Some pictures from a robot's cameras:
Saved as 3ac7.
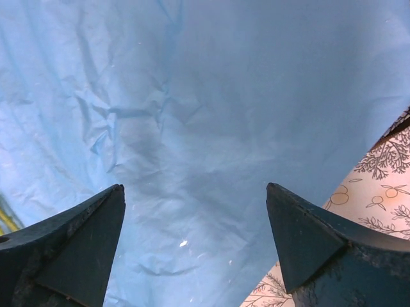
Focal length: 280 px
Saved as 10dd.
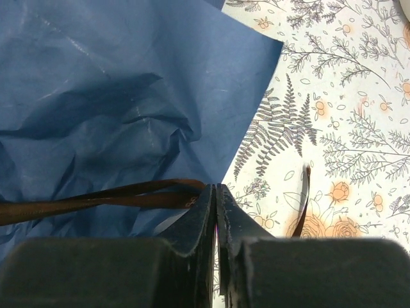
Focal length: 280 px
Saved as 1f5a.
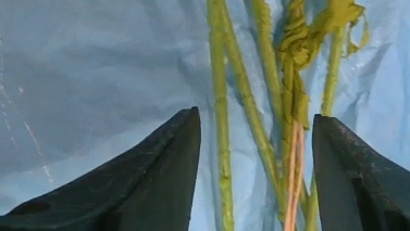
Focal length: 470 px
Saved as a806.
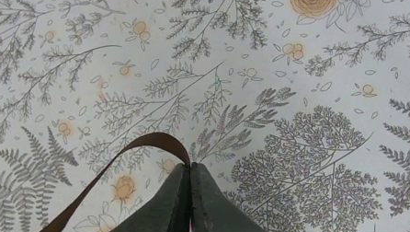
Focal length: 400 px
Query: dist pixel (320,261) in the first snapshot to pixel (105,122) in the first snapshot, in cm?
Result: approx. 15.7 centimetres
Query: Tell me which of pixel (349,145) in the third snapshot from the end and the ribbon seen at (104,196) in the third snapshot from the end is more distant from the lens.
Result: pixel (349,145) in the third snapshot from the end
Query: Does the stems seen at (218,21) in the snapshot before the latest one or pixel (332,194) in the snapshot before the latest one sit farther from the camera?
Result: the stems seen at (218,21) in the snapshot before the latest one
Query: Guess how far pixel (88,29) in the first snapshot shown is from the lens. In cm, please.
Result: approx. 16.7 centimetres
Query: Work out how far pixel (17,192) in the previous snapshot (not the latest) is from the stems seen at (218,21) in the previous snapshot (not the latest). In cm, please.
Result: approx. 9.0 centimetres
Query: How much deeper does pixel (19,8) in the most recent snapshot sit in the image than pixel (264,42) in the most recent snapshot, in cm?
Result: approx. 5.2 centimetres
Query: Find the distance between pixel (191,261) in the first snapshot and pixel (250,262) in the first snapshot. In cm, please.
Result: approx. 4.0 centimetres
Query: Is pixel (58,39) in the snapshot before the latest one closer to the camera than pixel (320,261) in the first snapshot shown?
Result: no
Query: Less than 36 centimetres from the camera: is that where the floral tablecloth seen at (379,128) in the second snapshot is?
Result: yes
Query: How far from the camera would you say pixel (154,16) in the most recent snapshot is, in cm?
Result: approx. 36.9 centimetres
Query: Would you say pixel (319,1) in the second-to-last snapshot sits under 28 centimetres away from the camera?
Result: yes
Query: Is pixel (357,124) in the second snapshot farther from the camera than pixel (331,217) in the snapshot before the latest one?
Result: yes
